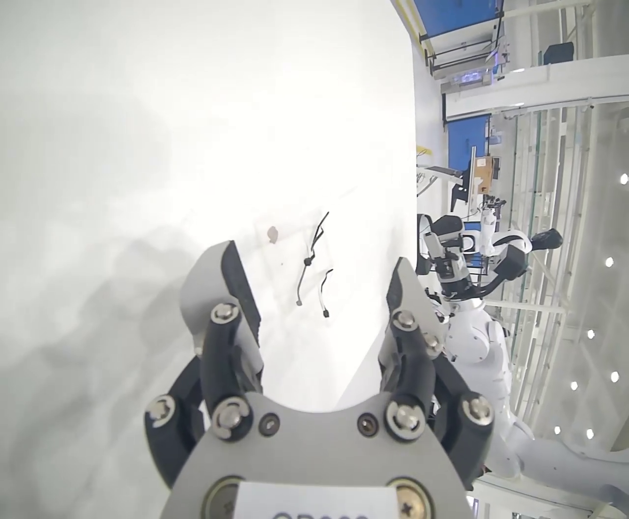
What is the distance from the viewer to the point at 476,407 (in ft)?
0.22

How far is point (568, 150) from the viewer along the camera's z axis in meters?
3.94

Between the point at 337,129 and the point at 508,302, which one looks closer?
the point at 337,129

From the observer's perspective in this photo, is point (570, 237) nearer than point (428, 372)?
No

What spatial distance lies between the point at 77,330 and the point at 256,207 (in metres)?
0.12

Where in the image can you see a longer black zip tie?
(307, 262)

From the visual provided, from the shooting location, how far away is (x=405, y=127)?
505 millimetres

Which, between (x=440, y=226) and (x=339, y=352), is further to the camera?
(x=440, y=226)

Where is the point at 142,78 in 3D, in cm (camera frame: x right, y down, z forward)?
(-8.1, -8.2, 9.9)

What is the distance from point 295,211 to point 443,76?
18.079 feet

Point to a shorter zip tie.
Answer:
(326,314)

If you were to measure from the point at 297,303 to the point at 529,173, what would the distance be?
6249 mm

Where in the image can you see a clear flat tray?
(288, 230)

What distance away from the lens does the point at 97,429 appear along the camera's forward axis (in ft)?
0.29

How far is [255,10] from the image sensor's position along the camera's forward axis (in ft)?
0.49

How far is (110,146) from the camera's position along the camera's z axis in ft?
0.30

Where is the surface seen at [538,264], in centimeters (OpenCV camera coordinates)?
(452.1, 11.1, 464.3)

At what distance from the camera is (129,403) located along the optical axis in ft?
0.33

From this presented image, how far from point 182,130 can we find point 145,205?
45 millimetres

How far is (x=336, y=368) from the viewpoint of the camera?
0.30 metres
